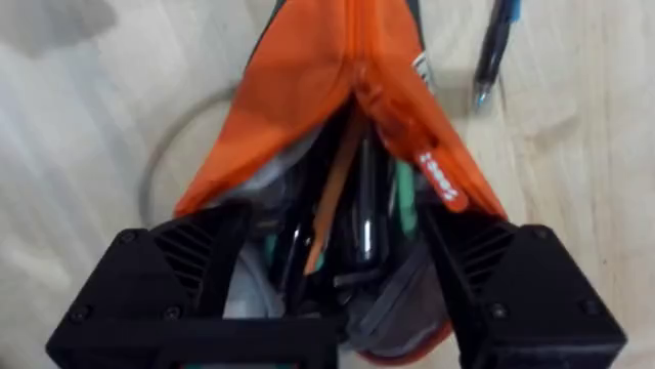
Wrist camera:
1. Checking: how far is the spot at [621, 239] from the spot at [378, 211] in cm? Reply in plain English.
roughly 19.5 cm
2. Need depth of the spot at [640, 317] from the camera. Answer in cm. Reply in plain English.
That's 29.0 cm.
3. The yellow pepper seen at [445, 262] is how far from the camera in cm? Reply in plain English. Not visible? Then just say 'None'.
None
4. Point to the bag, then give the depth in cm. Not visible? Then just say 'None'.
[307, 92], 18.6 cm
